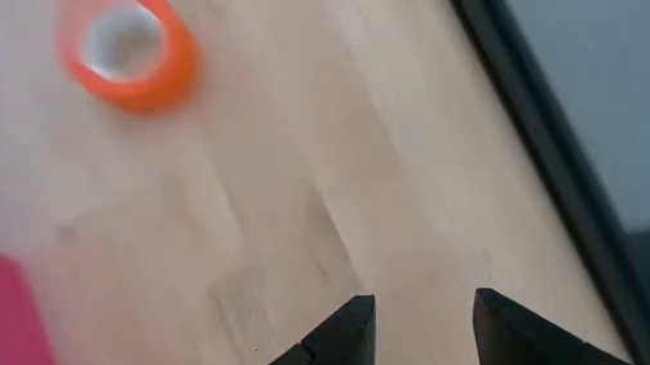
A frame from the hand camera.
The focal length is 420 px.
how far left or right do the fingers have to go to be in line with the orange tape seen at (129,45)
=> It comes to 146 mm to the left.
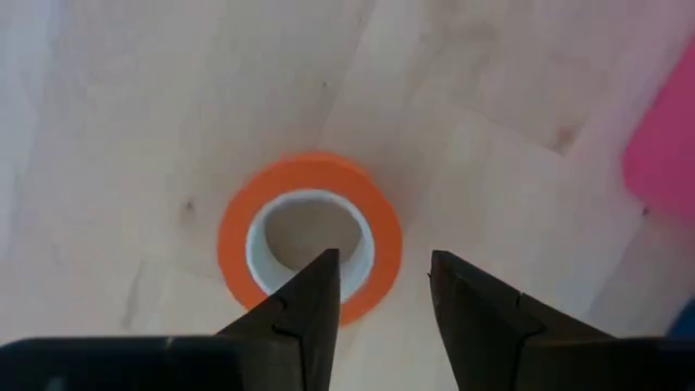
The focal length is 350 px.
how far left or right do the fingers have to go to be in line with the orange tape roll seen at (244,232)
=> It comes to 46 mm to the left.
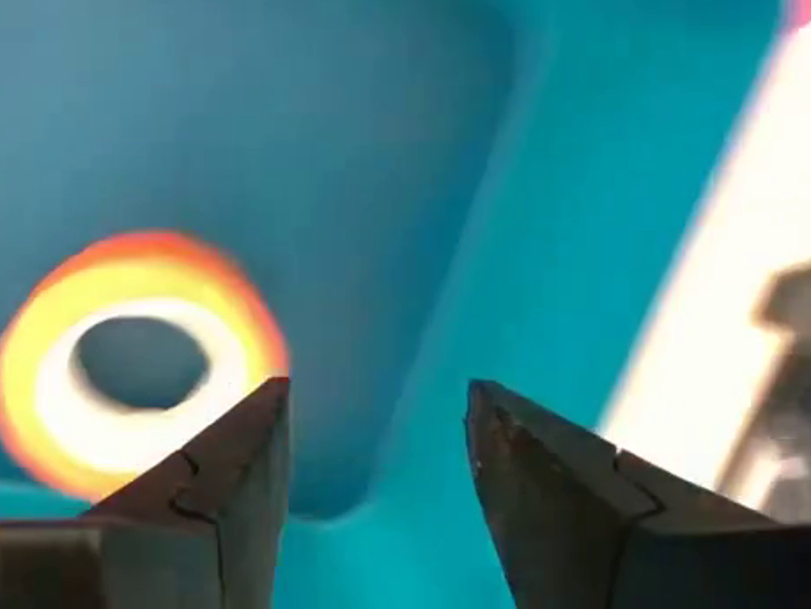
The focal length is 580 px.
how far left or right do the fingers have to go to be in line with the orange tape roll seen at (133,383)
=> It comes to 61 mm to the left.
